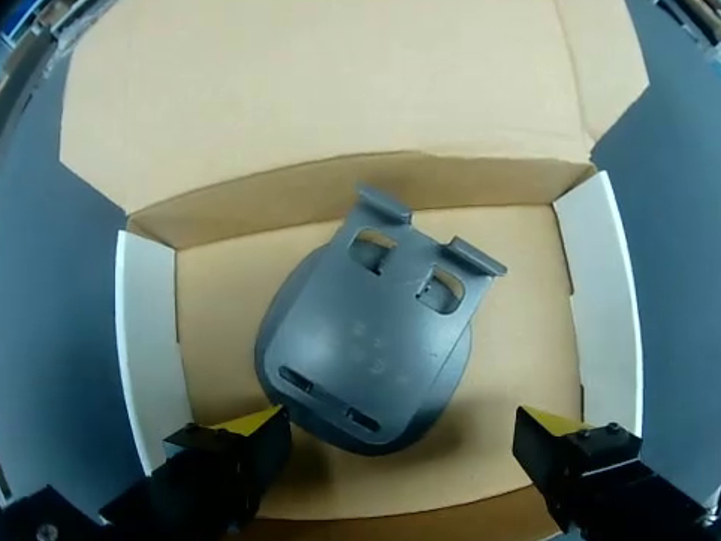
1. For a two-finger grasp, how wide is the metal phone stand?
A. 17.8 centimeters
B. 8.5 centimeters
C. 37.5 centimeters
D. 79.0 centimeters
B
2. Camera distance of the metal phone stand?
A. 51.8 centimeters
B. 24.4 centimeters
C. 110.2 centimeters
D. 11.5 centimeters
D
